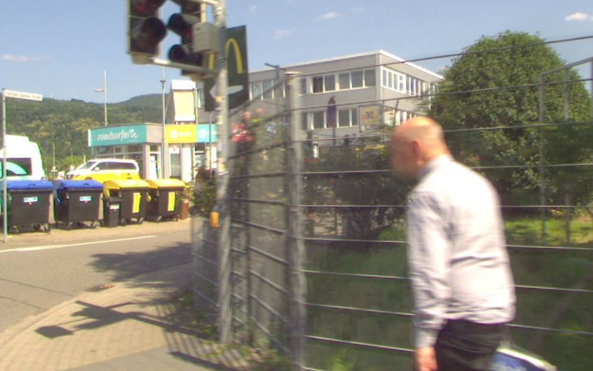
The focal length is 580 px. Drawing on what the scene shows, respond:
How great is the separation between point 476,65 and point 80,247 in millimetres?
12309

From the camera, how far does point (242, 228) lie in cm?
503

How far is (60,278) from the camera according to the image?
926 cm

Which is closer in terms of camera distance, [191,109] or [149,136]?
[149,136]

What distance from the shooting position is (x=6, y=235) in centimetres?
1452

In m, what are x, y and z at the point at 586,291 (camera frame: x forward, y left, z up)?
(6.18, -3.04, -1.06)

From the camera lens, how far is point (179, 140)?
44704 mm

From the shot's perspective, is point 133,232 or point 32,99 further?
point 133,232

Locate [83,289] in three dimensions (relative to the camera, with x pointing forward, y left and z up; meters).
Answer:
(8.57, 3.17, -1.48)

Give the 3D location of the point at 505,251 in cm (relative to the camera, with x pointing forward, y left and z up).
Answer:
(228, -81, -25)

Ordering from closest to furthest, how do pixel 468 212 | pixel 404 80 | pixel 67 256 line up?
pixel 468 212
pixel 67 256
pixel 404 80

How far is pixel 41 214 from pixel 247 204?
13010mm

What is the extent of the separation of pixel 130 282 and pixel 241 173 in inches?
171

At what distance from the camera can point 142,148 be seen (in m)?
49.3

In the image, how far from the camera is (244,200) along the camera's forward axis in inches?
210

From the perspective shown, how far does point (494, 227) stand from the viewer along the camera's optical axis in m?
2.26

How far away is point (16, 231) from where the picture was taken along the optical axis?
15993mm

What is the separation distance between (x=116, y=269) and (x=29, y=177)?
9.33 meters

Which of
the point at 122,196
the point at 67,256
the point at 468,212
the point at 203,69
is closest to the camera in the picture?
the point at 468,212

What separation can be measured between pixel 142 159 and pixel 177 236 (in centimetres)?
3542

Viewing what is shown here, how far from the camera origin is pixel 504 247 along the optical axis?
2275mm

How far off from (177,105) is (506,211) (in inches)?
2481

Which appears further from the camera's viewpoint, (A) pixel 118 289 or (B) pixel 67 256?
(B) pixel 67 256
